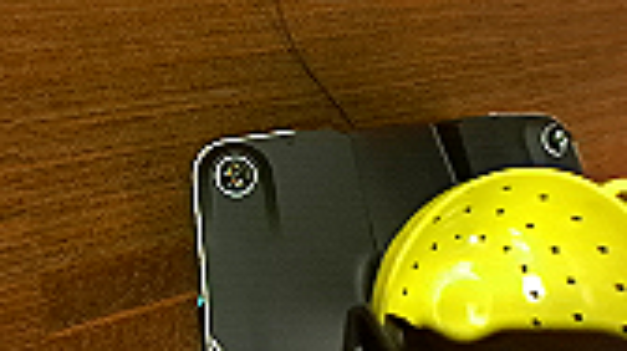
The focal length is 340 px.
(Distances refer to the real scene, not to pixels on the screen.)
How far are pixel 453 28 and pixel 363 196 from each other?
2.191 feet

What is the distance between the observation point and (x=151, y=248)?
68.5 cm

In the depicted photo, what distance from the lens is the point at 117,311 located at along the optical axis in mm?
657

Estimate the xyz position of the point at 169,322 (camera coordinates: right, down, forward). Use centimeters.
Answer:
(-28.5, 29.4, 67.4)

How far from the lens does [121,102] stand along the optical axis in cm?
71.5

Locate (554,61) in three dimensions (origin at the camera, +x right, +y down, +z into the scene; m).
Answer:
(0.715, -0.338, 1.003)

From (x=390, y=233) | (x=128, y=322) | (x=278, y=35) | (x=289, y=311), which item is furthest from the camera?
(x=278, y=35)

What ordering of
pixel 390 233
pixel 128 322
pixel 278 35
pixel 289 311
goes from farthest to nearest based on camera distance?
pixel 278 35 > pixel 128 322 > pixel 390 233 > pixel 289 311

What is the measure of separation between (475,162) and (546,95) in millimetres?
616

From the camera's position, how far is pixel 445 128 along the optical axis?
23.29 inches

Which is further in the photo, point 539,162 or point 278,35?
point 278,35

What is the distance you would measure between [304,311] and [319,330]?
2.9 centimetres

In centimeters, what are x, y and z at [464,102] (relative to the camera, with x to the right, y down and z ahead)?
(40.2, -19.4, 90.0)

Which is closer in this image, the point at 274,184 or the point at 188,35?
the point at 274,184

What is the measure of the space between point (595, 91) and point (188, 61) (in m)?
1.150

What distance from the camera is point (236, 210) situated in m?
0.443

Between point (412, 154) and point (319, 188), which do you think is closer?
point (319, 188)

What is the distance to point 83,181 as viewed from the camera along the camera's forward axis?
675 millimetres

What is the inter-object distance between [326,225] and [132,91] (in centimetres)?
54.1

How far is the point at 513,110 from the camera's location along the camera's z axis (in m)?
0.939

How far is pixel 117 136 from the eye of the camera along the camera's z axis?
0.702m

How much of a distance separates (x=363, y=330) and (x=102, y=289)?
2.333ft

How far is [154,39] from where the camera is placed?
750 millimetres
